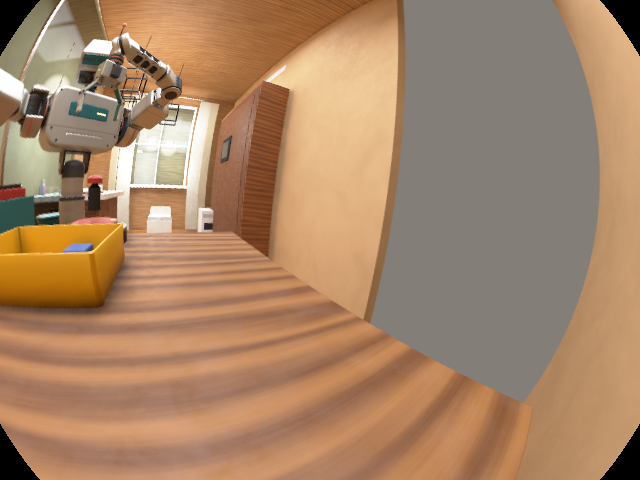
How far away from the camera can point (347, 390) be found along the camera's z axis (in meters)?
0.15

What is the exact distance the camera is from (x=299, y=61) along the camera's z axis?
2103 mm

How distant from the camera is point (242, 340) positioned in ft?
0.64

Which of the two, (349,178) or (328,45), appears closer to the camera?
(349,178)

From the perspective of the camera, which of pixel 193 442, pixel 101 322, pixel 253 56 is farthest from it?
pixel 253 56

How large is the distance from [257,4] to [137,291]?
2.75m

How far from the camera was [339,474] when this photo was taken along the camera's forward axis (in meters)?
0.08

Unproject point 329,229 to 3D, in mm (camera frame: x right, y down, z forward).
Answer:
(75, -83, 1763)

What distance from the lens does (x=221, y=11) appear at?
4.317ft

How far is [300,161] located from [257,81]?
2514 millimetres

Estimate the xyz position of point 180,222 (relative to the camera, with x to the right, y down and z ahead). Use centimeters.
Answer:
(-303.9, -38.1, 418.1)

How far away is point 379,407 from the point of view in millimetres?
132

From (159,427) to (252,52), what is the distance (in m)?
3.63

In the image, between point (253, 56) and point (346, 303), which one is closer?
point (346, 303)

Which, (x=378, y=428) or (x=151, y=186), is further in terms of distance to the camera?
(x=151, y=186)

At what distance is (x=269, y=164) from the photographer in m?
2.34

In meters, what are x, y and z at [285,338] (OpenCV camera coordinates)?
(-0.036, 0.102, 0.212)

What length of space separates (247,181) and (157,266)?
208.9 centimetres

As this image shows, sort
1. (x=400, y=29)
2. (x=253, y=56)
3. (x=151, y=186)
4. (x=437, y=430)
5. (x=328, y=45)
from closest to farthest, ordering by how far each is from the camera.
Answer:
(x=437, y=430), (x=400, y=29), (x=328, y=45), (x=253, y=56), (x=151, y=186)

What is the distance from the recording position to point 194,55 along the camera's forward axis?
2.12 metres

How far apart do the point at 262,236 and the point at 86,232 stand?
7.440 feet

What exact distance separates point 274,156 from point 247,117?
2.019ft

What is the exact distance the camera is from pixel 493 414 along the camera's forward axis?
0.10 meters
